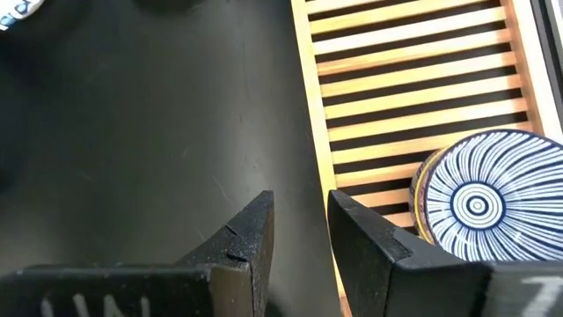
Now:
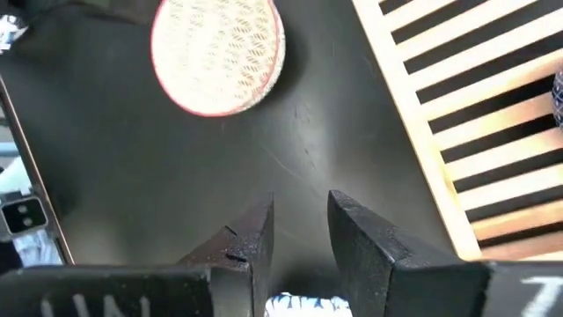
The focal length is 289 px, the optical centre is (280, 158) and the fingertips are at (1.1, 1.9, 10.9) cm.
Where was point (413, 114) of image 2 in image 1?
[328, 180]
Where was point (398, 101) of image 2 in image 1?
[320, 167]
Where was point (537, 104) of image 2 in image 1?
[400, 194]
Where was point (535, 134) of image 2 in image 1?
[395, 213]
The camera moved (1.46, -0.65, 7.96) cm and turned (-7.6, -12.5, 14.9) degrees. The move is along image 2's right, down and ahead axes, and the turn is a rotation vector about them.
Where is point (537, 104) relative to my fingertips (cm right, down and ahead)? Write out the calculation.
In image 1: (400, 194)
Lens distortion: small
With the camera's turn undone = (400, 194) rotated by (7.6, 12.5, -14.9) degrees = (483, 113)
Parallax in x = 483 - 537 = -54 px
Pixels from centre = 483 - 280 = 203 px
Depth = (focal length × move right - pixels from centre × move ahead) / parallax = (289 × 1.46 - 203 × 7.96) / (-54) = (421.94 - 1615.88) / (-54) = -1193.94 / (-54) = 22.1 cm
Right of the camera ≈ 19.9 cm
Down from the camera ≈ -4.2 cm
Offset = (right, down, depth) - fingertips = (19.9, -4.2, 22.1) - (1.1, 1.9, 10.9) = (18.8, -6.1, 11.2) cm
Between the fingers? no
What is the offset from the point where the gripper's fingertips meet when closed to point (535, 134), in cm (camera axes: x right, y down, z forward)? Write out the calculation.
In image 1: (395, 213)
Lens distortion: small
With the camera's turn undone = (395, 213) rotated by (7.6, 12.5, -14.9) degrees = (481, 135)
Parallax in x = 481 - 535 = -54 px
Pixels from centre = 481 - 280 = 201 px
Depth = (focal length × move right - pixels from centre × move ahead) / parallax = (289 × 1.46 - 201 × 7.96) / (-54) = (421.94 - 1599.96) / (-54) = -1178.02 / (-54) = 21.8 cm
Right of the camera ≈ 19.5 cm
Down from the camera ≈ -1.9 cm
Offset = (right, down, depth) - fingertips = (19.5, -1.9, 21.8) - (1.1, 1.9, 10.9) = (18.4, -3.8, 10.9) cm
Between the fingers? no
